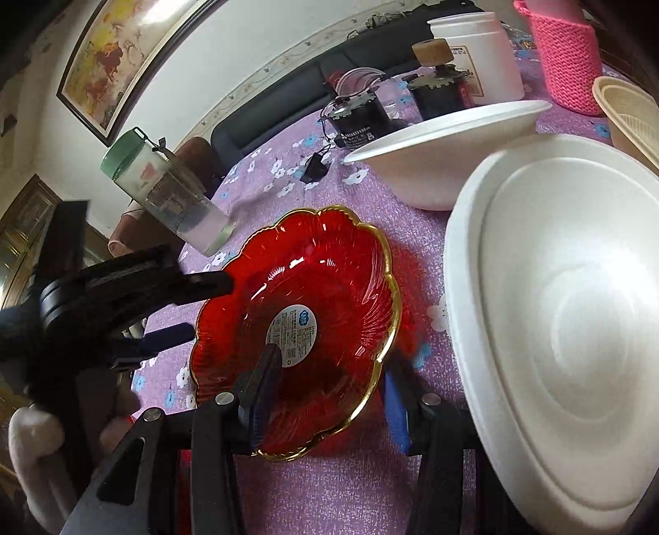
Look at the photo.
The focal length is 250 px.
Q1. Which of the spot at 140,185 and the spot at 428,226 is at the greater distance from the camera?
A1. spot at 140,185

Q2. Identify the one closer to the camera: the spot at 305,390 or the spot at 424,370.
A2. spot at 424,370

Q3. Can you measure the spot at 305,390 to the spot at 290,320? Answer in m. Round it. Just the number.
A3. 0.05

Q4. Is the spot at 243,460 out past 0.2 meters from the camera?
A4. no

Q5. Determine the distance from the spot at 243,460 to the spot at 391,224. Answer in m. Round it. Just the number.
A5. 0.19

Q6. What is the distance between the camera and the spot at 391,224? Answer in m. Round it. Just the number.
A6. 0.17

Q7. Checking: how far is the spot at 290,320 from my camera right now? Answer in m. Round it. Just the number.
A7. 0.16

